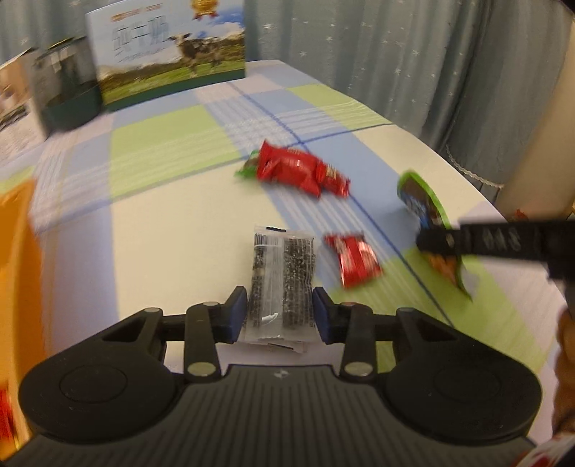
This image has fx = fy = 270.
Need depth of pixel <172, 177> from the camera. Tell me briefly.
Estimated at 10.2 inches.
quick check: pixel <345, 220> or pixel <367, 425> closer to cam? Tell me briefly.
Pixel <367, 425>.
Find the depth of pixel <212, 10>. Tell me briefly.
13.4 inches from the camera.
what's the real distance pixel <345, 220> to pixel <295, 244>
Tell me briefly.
approx 3.1 inches
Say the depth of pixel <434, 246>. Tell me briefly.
Around 6.1 inches.
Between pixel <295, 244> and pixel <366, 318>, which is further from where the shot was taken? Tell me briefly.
Farther: pixel <295, 244>
